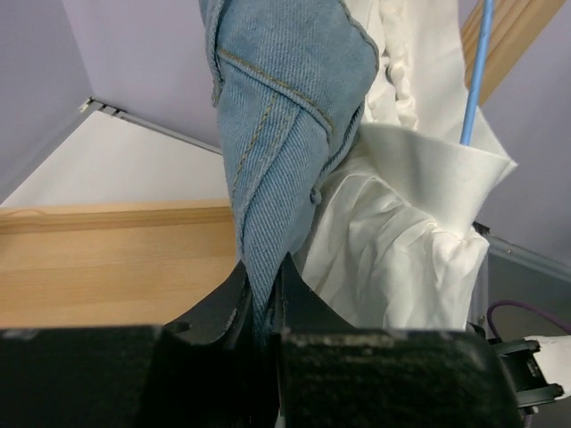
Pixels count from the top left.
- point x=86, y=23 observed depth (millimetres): 578
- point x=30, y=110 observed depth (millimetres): 572
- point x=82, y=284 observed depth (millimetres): 490
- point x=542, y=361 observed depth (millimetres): 384
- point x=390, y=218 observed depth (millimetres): 177
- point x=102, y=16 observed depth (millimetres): 558
